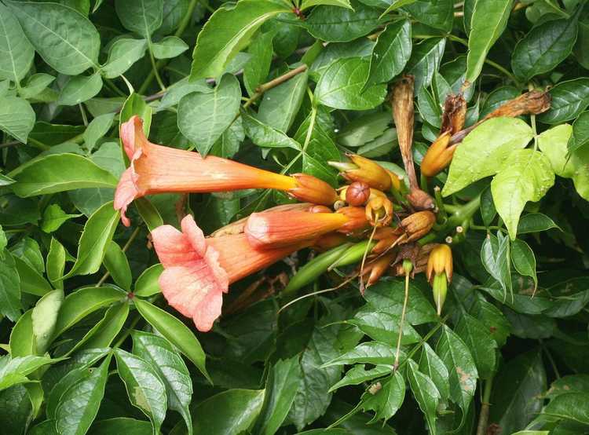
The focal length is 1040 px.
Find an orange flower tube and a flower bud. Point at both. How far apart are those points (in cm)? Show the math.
Orange flower tube: at (198, 173), depth ≈ 36.4 cm
Flower bud: at (364, 172), depth ≈ 37.2 cm
Difference across the image ≈ 5.9 cm
Depth difference = 37.2 - 36.4 = 0.8 cm
Distance = √(difference across the image² + depth difference²) = √(5.9² + 0.8²) = 6.0 cm
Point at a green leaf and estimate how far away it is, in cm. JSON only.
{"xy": [60, 175], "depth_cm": 37.8}
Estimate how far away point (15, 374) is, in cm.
34.5
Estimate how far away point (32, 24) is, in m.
0.395
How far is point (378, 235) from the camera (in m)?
0.374
